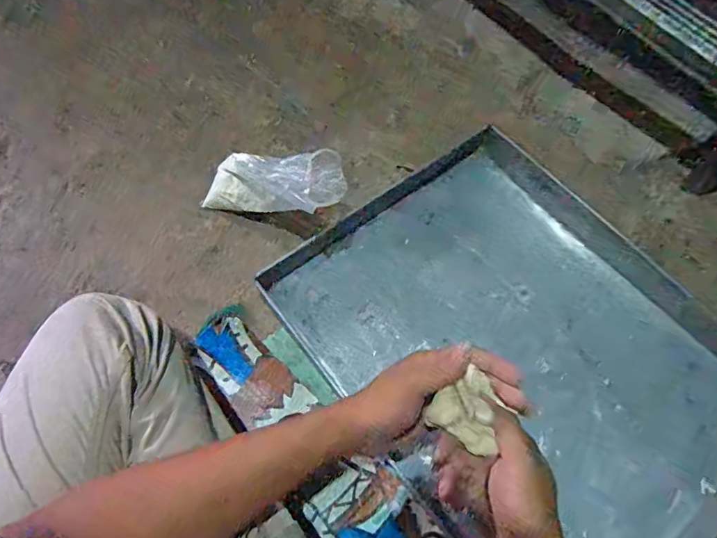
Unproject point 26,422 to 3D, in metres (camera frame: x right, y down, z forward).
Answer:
(-0.288, 0.133, 0.399)

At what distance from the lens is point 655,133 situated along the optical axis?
0.800 m

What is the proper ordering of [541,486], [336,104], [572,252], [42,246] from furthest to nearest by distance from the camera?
[336,104]
[572,252]
[42,246]
[541,486]

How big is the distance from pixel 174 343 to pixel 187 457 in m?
0.133

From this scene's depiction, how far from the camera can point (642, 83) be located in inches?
30.73

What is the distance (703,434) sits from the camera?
622mm

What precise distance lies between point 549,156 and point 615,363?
354 mm

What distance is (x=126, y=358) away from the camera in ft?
1.394

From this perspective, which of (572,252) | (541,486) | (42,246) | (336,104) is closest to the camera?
(541,486)

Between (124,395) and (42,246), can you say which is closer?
(124,395)

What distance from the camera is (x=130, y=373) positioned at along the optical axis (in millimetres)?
424

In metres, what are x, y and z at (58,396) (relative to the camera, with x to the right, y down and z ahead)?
(-0.264, 0.112, 0.408)

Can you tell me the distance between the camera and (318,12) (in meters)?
0.796

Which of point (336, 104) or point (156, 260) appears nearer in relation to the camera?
point (156, 260)

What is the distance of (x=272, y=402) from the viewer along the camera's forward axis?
0.578 metres

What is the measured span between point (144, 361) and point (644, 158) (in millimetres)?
756

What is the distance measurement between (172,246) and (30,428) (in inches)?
12.04

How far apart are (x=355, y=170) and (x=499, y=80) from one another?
11.40 inches

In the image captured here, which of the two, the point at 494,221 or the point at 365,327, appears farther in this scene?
the point at 494,221

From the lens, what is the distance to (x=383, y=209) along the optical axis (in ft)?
2.356

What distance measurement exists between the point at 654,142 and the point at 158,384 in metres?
0.771

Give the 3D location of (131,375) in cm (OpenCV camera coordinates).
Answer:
(-20.4, 9.5, 42.3)

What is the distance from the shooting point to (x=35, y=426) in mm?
398
